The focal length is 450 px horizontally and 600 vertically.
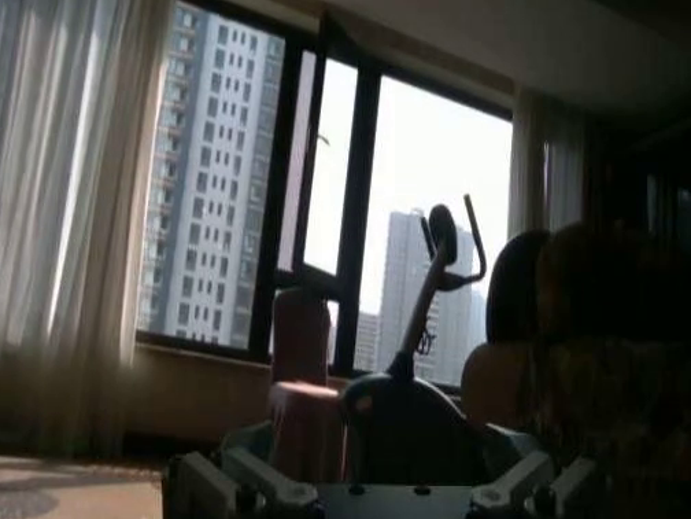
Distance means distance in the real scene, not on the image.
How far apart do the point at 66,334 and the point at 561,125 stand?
3556 mm

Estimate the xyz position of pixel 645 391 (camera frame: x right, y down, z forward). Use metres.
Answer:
(0.515, 0.171, 0.742)

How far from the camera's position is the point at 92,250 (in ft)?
8.11

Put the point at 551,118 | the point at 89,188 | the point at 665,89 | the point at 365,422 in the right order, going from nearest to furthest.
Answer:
the point at 365,422
the point at 89,188
the point at 665,89
the point at 551,118

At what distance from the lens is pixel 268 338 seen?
2923mm

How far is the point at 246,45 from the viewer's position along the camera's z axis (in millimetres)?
3106

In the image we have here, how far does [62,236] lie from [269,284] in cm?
117.9

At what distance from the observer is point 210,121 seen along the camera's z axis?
9.754 ft

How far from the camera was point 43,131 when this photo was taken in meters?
2.52

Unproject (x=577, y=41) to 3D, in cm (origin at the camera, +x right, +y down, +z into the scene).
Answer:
(142.7, -100.0, 274.0)

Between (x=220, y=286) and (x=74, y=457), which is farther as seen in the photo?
(x=220, y=286)

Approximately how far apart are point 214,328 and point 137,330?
17.30 inches

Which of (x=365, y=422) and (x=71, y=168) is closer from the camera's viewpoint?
(x=365, y=422)

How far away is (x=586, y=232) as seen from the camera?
1170 millimetres

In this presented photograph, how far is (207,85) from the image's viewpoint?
9.819ft

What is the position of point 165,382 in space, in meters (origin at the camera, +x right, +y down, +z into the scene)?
(-1.042, 0.533, 2.566)

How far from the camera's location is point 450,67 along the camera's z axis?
3.28 m

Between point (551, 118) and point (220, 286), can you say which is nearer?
point (220, 286)

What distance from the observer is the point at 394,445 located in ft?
6.77

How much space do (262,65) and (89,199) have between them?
50.91 inches

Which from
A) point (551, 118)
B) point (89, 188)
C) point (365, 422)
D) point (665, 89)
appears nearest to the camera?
point (365, 422)

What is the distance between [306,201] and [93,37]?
1.40m

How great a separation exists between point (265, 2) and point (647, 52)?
2.41m
